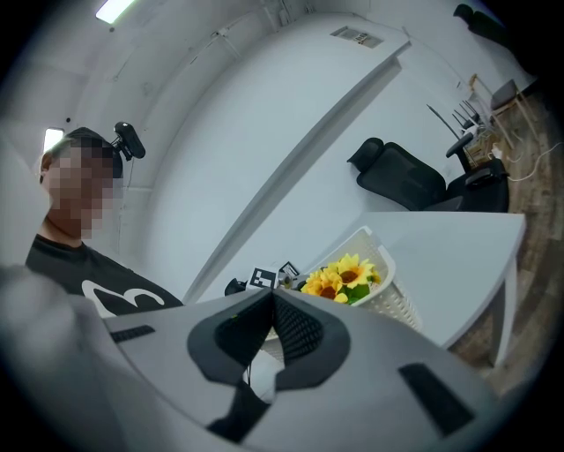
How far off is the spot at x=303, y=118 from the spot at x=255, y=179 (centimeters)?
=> Close to 62.2 cm.
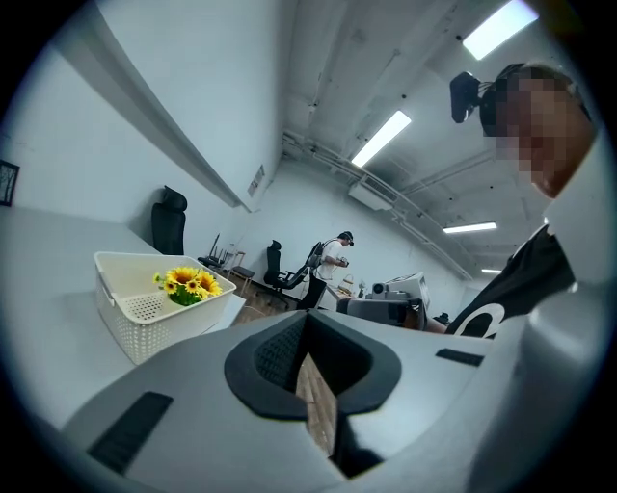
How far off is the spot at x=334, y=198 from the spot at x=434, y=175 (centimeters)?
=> Close to 212.9 cm.
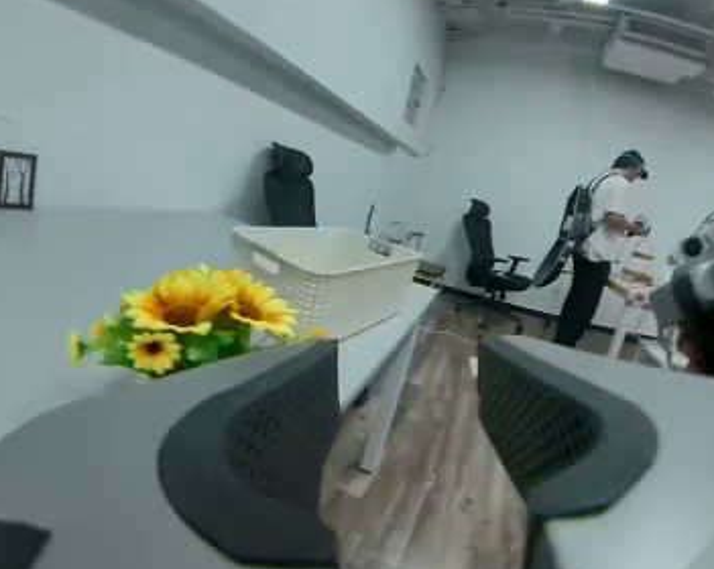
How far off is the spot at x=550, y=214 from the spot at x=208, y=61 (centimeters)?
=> Close to 311.0 cm.
